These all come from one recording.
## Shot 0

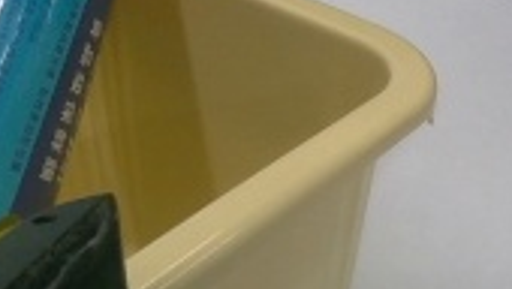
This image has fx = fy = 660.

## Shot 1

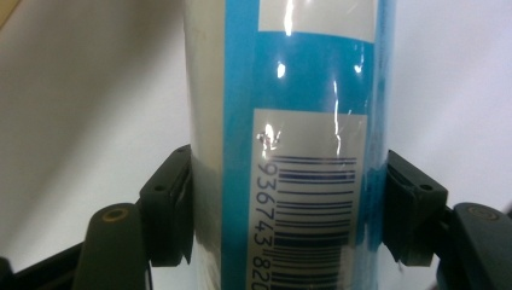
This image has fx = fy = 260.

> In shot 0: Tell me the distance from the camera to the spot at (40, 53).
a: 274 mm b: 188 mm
b: 188 mm
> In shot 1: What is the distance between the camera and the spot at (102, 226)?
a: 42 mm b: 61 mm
b: 61 mm
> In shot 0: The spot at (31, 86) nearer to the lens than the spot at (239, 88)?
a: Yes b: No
a: Yes
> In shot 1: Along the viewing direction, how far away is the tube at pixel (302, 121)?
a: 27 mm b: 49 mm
b: 49 mm
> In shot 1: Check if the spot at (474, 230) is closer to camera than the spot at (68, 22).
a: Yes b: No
a: Yes
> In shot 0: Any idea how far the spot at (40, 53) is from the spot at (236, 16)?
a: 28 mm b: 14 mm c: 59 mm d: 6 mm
c: 59 mm
